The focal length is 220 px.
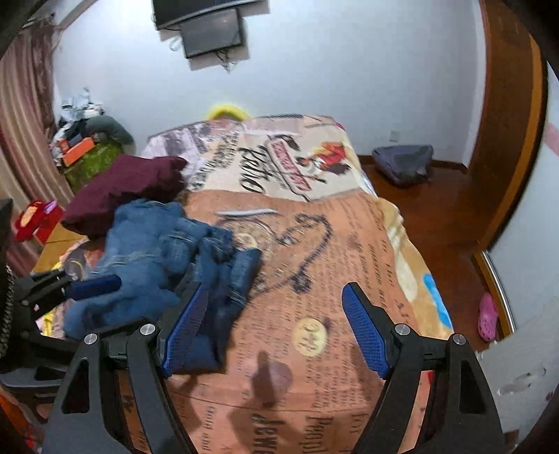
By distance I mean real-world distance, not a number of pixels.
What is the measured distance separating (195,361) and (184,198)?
0.371m

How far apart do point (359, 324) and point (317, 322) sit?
0.124 metres

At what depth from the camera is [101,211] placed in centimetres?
34.1

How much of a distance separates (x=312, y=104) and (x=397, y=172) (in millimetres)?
722

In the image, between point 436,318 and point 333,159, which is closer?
point 436,318

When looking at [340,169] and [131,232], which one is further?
[340,169]

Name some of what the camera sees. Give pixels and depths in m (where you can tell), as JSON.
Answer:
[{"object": "bedspread", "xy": [349, 244], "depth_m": 0.289}, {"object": "pink slipper", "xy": [487, 314]}, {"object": "grey bag", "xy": [402, 164], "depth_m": 1.170}, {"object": "screen", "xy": [209, 31]}, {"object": "maroon garment", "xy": [122, 188], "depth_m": 0.346}, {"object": "jeans", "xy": [157, 251], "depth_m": 0.240}]

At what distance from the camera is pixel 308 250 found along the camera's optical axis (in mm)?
296

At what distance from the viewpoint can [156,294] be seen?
195mm

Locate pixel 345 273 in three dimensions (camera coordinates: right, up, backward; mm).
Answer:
(89, -51, -249)

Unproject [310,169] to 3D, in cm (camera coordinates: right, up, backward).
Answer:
(10.4, 17.0, -57.0)

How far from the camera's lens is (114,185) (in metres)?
0.350

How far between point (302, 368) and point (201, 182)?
1.441 feet

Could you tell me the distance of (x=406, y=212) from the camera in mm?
1104

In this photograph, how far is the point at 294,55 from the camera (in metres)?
1.004

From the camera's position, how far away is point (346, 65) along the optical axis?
101.6 cm

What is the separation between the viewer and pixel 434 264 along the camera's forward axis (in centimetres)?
84.0

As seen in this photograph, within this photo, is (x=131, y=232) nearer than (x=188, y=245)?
No
